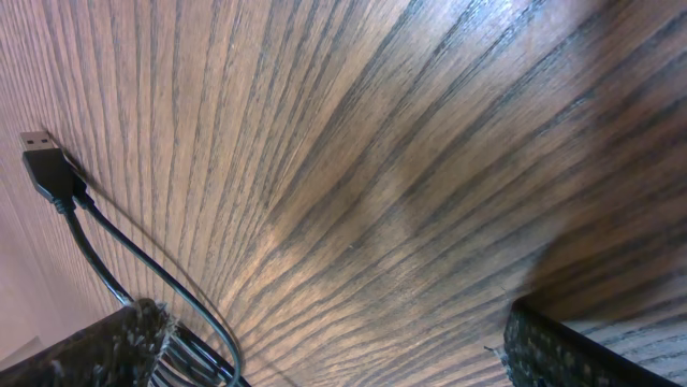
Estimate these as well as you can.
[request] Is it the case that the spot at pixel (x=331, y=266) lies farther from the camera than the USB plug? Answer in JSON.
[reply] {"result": false}
